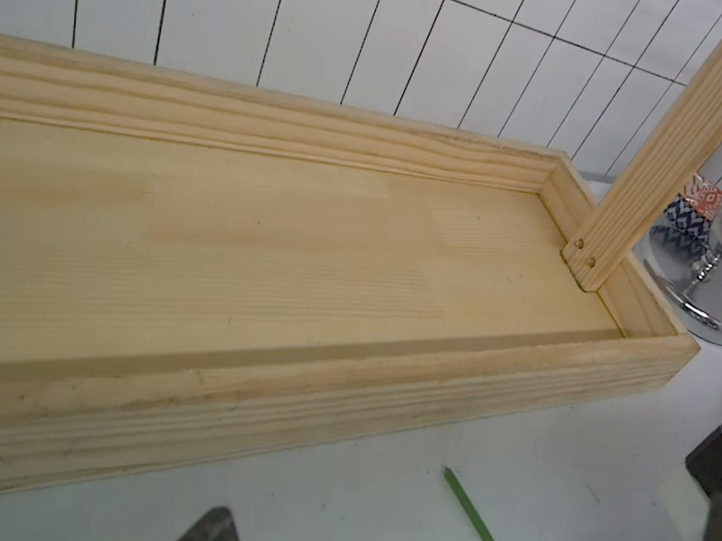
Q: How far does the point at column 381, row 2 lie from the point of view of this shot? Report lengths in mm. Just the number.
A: 459
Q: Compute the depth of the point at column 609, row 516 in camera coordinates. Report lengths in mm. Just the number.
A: 347
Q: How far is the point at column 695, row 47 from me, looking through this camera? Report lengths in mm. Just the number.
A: 570
